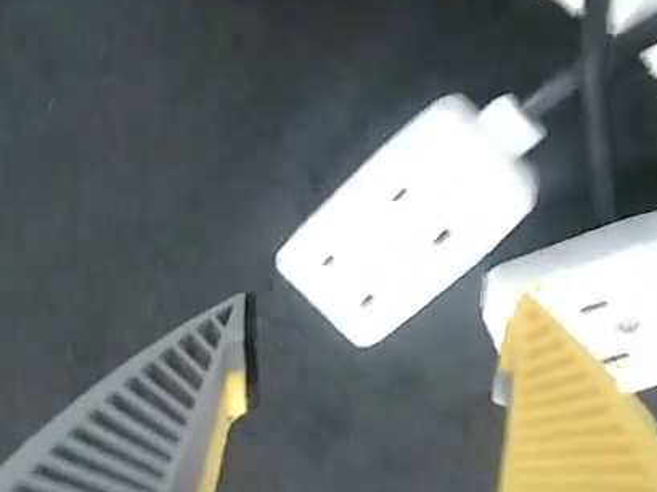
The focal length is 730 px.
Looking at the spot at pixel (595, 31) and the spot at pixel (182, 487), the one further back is the spot at pixel (595, 31).
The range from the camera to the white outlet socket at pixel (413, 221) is 0.15 m.
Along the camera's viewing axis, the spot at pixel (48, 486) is 0.08 m out.
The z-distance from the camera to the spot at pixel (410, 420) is 0.19 m.
